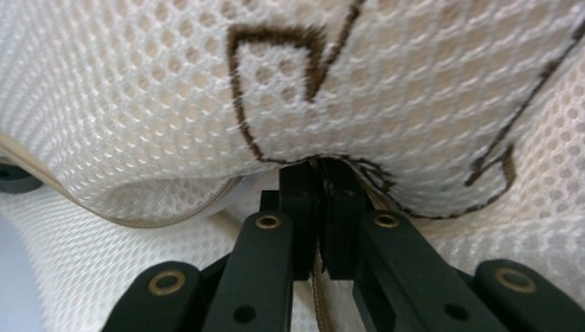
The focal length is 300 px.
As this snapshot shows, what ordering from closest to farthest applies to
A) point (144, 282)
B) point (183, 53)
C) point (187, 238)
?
point (144, 282) → point (183, 53) → point (187, 238)

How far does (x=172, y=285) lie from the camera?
0.06 meters

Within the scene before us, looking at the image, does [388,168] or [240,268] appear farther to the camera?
[388,168]

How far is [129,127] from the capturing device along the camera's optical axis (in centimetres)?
9.4

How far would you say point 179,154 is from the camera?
3.70 inches

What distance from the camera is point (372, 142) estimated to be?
0.09 metres

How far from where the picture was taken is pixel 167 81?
0.271ft

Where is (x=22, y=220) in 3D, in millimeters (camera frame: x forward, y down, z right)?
(174, 31, -157)

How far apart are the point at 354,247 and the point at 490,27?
60 millimetres

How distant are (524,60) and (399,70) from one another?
2.7 centimetres

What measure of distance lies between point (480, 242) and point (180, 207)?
0.343ft

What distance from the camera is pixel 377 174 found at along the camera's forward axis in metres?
0.08

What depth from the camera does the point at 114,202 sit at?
0.379 feet

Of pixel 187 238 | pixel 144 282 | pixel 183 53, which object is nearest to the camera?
pixel 144 282

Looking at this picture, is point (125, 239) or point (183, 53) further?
point (125, 239)

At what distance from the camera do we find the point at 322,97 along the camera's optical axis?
0.08 metres

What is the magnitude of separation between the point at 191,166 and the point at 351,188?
5.1cm

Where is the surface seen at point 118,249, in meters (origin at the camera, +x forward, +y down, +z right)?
(0.146, 0.041, -0.085)

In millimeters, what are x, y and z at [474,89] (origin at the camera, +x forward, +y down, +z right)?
(72, -18, 44)

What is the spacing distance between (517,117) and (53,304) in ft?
0.64

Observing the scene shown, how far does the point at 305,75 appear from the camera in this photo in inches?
2.90

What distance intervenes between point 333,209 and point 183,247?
84 mm

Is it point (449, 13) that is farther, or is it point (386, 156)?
point (386, 156)
